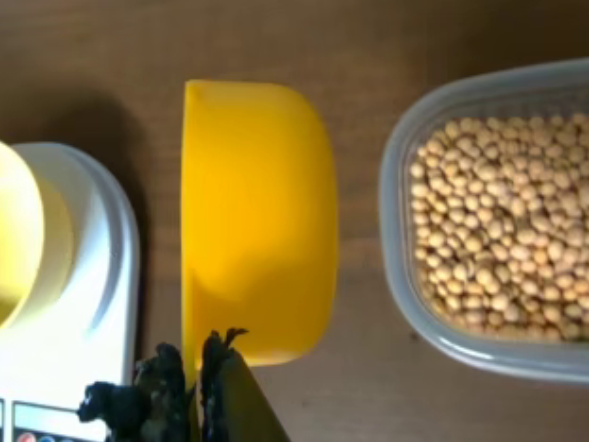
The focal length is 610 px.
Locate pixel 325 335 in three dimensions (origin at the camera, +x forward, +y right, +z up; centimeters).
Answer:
(33.6, 1.5, -6.0)

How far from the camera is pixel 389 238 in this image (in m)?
0.266

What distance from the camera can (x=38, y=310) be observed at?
1.017ft

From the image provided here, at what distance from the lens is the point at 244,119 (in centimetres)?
11.5

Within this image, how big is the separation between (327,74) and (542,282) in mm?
164

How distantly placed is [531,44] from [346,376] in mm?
196

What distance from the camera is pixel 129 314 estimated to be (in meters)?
0.345

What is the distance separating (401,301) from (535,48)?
16.5 centimetres

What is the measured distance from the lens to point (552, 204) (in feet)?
0.898

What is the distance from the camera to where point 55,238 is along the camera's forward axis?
12.06 inches

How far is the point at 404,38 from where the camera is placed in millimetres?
355

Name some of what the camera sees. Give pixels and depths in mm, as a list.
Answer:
- glossy yellow scoop [259, 223]: 110 mm

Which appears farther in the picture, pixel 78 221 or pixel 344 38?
pixel 344 38

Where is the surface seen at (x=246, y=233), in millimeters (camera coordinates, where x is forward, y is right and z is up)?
(109, -9, -2)

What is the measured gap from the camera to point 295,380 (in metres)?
0.336

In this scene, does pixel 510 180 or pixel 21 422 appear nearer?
pixel 510 180

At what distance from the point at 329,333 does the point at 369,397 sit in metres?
0.036

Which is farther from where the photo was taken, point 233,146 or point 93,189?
point 93,189
